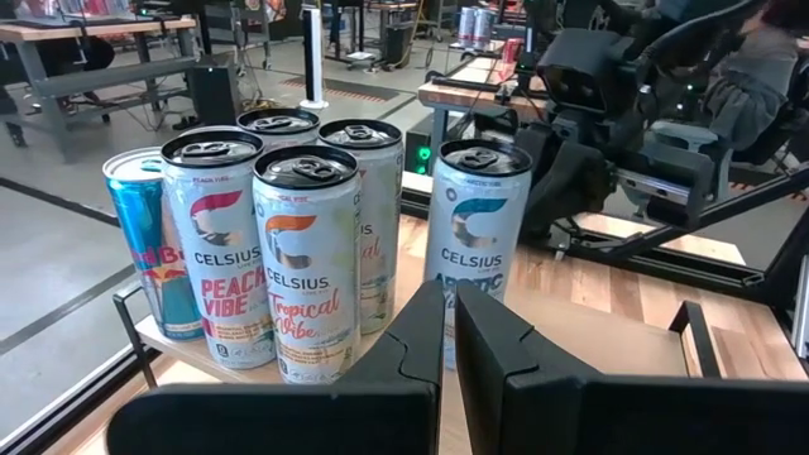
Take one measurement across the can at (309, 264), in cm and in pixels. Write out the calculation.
Physical span ~ 5.1 cm
Opposite edges: (264, 264), (358, 264)
Span in pixels = 358 - 264 = 94 px
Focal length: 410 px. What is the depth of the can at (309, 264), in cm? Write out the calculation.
Distance = focal length * physical span / span in pixels = 410 * 5.1 / 94 = 22.2 cm
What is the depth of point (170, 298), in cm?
28.1
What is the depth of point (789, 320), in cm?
57.7
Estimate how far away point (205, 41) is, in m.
3.675
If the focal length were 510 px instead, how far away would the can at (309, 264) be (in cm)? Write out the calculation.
Distance = focal length * physical span / span in pixels = 510 * 5.1 / 94 = 27.7 cm
